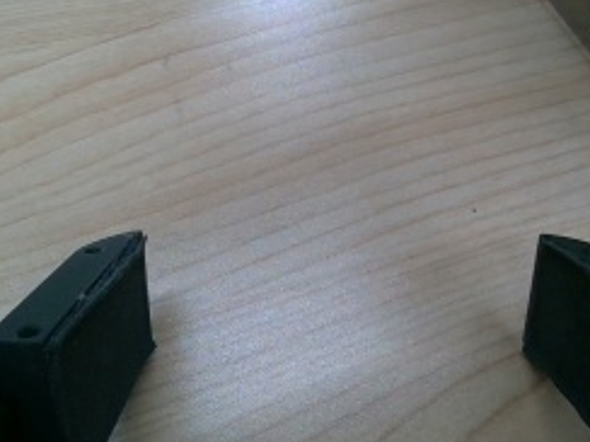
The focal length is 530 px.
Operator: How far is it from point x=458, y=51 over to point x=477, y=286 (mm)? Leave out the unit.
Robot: 69
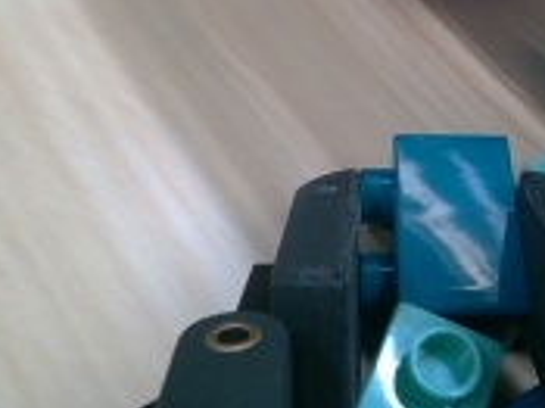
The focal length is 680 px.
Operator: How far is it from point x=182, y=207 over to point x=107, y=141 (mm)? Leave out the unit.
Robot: 19
